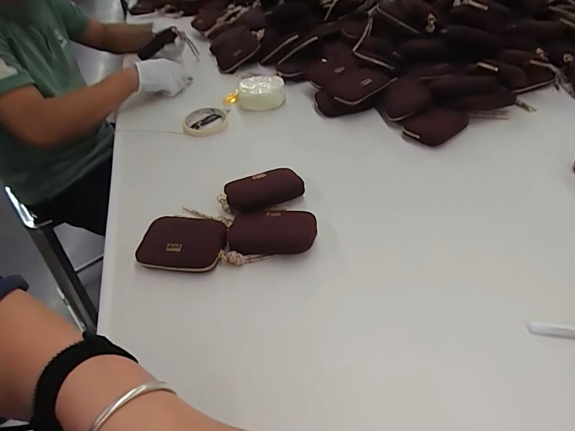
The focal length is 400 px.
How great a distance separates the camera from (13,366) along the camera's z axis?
266 millimetres

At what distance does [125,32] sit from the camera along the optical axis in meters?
1.083

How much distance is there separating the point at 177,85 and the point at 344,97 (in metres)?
0.415

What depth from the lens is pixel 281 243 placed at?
0.534 metres

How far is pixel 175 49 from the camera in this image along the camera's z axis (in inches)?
39.63

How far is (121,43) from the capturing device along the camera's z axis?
1115 millimetres

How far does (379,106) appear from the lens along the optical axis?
0.783m

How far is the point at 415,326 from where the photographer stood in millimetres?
444

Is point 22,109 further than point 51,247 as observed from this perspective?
No

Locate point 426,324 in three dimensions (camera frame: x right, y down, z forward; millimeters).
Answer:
(154, 122, 445)

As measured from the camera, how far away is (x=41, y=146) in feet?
2.713

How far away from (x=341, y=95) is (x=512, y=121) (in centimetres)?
32.0

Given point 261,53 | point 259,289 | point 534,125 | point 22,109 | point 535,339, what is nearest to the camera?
point 535,339

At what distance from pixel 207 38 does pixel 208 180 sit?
1.800 ft

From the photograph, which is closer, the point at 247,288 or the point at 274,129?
the point at 247,288

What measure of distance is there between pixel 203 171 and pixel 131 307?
416 mm

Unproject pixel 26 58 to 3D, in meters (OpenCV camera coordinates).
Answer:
(-0.574, -0.345, 0.879)

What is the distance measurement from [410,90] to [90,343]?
73.1 centimetres

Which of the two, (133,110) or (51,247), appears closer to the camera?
(133,110)

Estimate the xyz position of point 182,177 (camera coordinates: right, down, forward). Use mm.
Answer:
(-233, -84, 889)

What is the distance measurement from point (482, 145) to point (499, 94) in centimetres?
14.3

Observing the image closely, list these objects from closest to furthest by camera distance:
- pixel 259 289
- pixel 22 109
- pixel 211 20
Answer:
pixel 259 289 < pixel 22 109 < pixel 211 20

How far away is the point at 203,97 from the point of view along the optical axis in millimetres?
965
